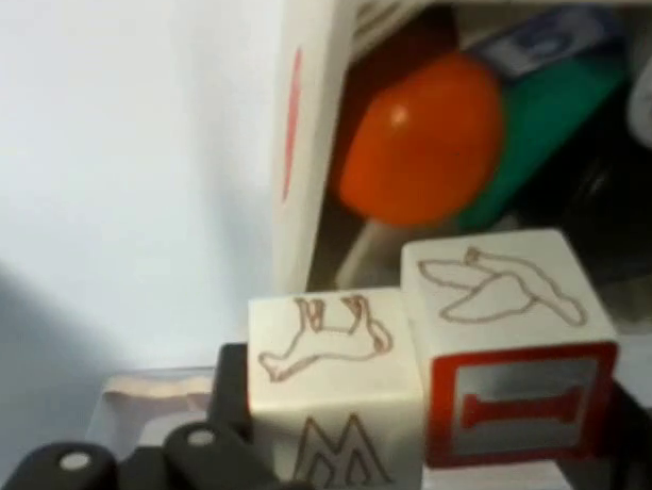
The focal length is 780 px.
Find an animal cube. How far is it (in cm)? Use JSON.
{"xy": [517, 348], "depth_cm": 12.5}
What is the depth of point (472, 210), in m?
0.22
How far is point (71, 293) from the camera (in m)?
0.33
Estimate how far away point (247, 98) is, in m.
0.24
